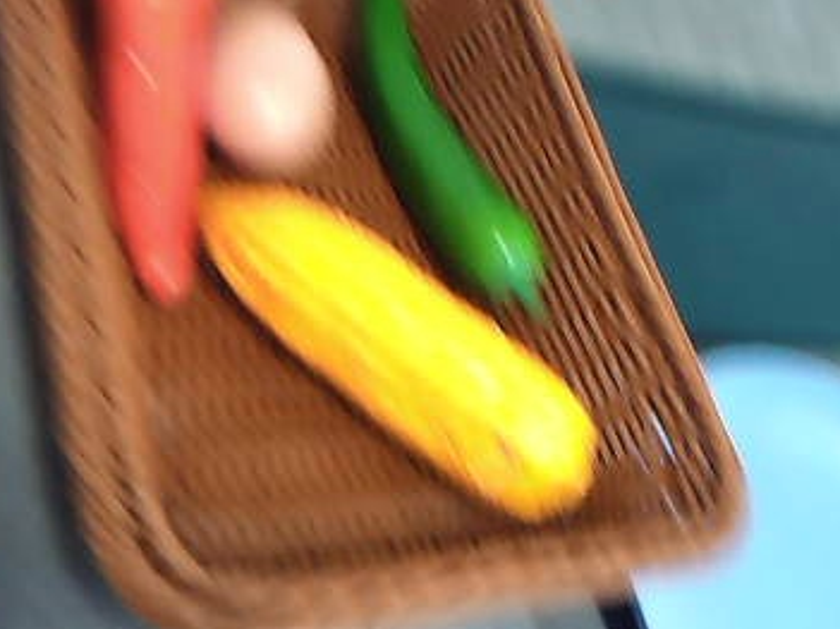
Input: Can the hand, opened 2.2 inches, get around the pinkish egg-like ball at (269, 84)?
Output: yep
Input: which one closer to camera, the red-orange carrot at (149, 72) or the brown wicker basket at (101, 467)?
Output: brown wicker basket
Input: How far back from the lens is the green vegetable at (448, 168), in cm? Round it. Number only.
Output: 39
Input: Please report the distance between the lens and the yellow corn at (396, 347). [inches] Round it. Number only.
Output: 12
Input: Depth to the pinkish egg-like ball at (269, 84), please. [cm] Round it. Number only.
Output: 35
